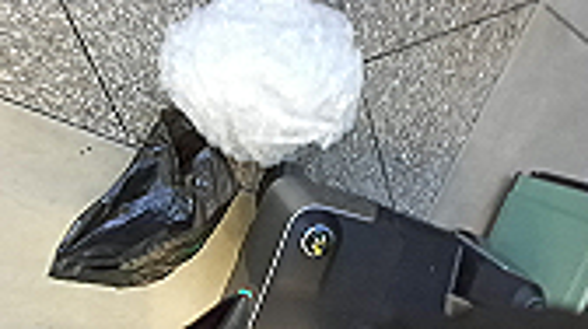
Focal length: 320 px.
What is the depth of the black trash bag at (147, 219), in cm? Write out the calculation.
True size ≈ 16.9 cm
Endpoints: (110, 189), (189, 253)
Apparent size = √((189 - 110)² + (253 - 189)²) = 102 px
Depth = focal length · true size / apparent size = 320 · 16.9 / 102 = 53.0 cm
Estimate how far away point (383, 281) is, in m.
0.58
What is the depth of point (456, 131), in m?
0.92
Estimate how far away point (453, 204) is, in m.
0.95
